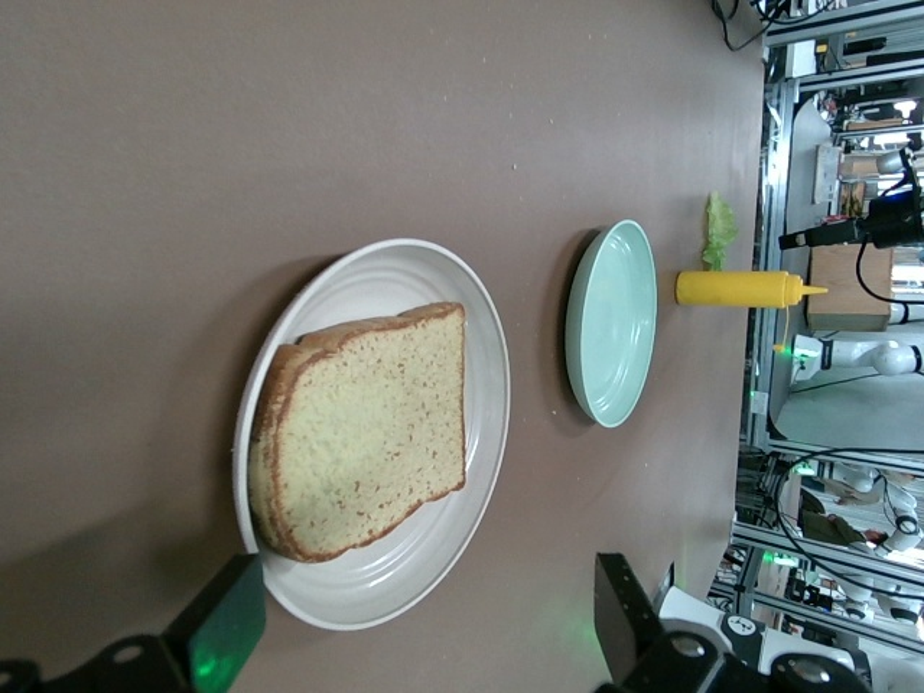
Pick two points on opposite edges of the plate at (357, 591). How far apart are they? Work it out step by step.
Actual span ~ 19.4 cm
Opposite edges: (308, 621), (433, 244)
Apparent span = sqrt((433 - 308)**2 + (621 - 244)**2) = 397 px
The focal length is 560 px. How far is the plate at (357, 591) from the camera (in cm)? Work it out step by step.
Depth = focal length * actual span / apparent span = 560 * 19.4 / 397 = 27.4 cm
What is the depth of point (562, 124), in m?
0.462
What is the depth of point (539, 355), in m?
0.466
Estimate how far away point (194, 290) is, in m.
0.220
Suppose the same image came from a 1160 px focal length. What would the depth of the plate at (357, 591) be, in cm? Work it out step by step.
Depth = focal length * actual span / apparent span = 1160 * 19.4 / 397 = 56.7 cm
